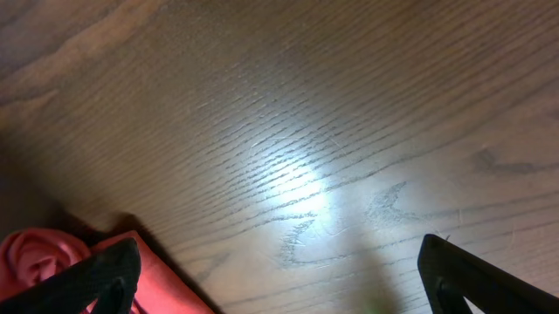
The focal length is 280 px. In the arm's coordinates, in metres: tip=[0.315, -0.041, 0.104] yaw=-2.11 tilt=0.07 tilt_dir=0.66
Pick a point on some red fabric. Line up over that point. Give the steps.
Red fabric: at (39, 251)
Where the gripper would land: (288, 140)
Gap right in the picture ≈ -0.201 m
Gap up in the picture ≈ -0.094 m
Picture right, in the arm's axes = (cos(yaw), sin(yaw)) = (cos(-2.11), sin(-2.11)) = (-0.513, -0.858)
Picture up, in the arm's axes = (-sin(yaw), cos(yaw)) = (0.858, -0.513)
Move = gap right × picture right + gap up × picture up = -0.201 × (-0.513, -0.858) + (-0.094) × (0.858, -0.513) = (0.022, 0.221) m
New position = tip + move = (0.315, -0.041) + (0.022, 0.221) = (0.337, 0.180) m
Length of the move = √(0.022² + 0.221²) = 0.222 m
Lined up before the move (within 0.02 m)? 0.222 ≥ 0.02, so no
